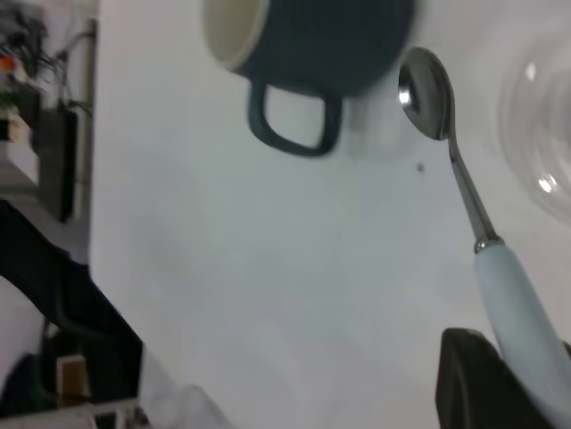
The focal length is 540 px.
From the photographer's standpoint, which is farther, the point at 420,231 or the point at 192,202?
the point at 192,202

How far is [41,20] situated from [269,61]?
168.9 cm

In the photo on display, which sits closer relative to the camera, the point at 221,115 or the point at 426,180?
the point at 426,180

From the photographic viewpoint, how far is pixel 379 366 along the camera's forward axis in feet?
1.01

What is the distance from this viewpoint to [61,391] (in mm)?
2581

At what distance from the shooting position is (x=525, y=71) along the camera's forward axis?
0.748ft

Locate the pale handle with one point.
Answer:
[523, 307]

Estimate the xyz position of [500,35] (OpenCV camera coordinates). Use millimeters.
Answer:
(95, -80, 237)

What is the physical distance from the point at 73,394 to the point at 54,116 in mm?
1703

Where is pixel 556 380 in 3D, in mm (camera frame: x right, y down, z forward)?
(54, 31, 107)

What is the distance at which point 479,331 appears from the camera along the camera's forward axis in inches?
9.90

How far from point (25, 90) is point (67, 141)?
0.79 metres

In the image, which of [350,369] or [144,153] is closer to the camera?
[350,369]

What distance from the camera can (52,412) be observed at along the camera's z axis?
5.003 ft

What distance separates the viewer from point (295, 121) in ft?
1.22

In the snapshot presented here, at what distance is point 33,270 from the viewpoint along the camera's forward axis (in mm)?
2183

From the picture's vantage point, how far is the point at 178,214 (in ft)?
1.82

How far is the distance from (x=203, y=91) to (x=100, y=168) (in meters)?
0.36
